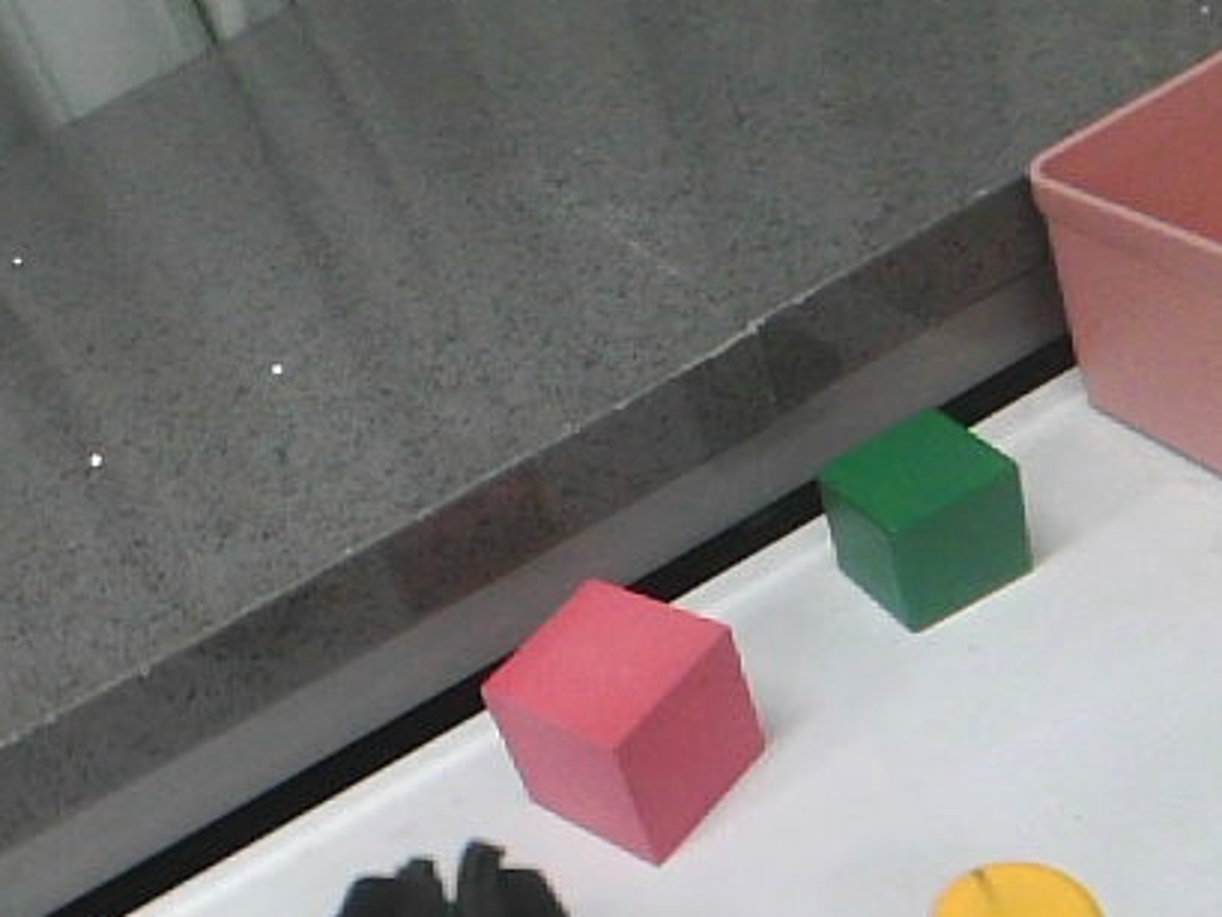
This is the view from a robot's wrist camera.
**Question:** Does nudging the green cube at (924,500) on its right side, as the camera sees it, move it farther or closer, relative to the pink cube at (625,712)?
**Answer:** closer

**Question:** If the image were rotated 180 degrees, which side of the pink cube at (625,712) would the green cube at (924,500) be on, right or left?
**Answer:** left

